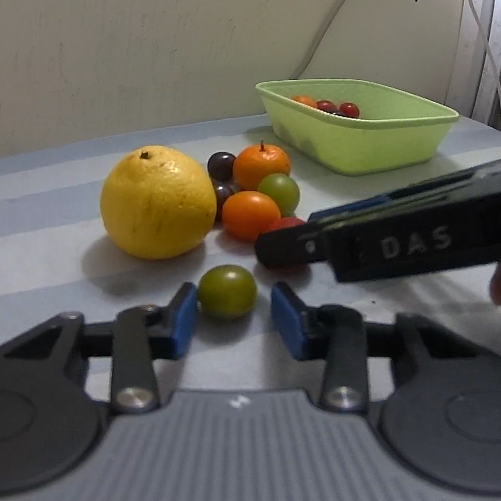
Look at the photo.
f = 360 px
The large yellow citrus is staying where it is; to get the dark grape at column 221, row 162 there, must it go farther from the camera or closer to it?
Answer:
closer
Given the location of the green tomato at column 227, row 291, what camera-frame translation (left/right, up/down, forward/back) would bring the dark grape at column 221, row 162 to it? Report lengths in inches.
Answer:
right 0.3 inches, down 2.7 inches, back 4.5 inches
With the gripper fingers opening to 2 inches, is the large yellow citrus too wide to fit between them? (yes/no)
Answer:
yes
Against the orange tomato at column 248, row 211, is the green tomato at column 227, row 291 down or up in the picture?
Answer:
down
